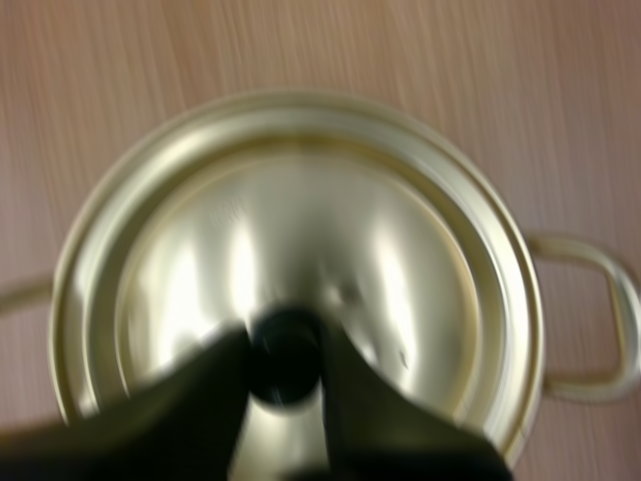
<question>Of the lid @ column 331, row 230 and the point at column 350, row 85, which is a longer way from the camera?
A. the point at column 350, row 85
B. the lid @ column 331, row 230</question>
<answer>A</answer>
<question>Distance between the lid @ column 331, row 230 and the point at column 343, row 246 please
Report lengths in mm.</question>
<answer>7 mm</answer>
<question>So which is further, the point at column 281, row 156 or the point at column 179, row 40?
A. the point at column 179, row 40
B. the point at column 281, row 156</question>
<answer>A</answer>
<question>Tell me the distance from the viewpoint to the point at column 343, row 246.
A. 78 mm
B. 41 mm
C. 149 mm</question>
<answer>C</answer>
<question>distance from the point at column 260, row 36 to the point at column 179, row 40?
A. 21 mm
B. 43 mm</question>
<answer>B</answer>
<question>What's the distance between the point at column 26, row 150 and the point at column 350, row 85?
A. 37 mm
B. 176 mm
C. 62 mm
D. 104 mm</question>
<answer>B</answer>
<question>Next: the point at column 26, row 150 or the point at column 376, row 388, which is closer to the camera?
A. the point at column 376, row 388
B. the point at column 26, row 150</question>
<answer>A</answer>
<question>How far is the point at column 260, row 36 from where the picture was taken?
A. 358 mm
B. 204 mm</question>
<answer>B</answer>
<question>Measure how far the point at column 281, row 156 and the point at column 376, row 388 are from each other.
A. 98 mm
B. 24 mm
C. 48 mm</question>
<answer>A</answer>
